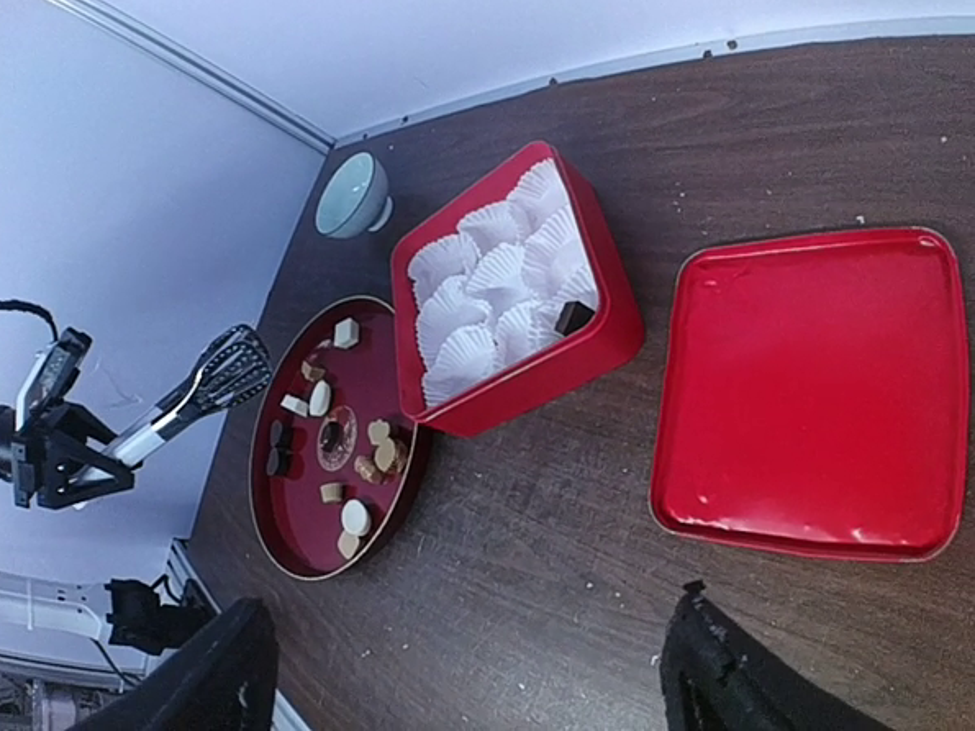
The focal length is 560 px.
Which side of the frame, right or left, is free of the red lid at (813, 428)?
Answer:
Left.
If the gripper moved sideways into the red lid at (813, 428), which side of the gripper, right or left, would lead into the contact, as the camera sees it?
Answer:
Right.
